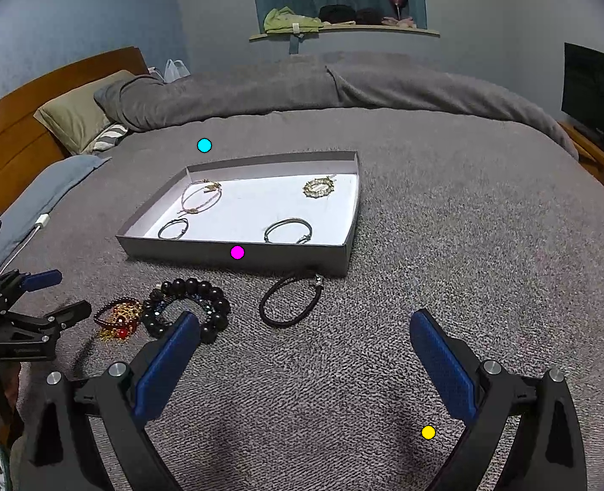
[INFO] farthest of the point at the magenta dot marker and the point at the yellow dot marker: the point at the magenta dot marker
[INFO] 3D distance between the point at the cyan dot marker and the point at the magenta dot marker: 47.9 centimetres
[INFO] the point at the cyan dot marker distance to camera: 59.0 centimetres
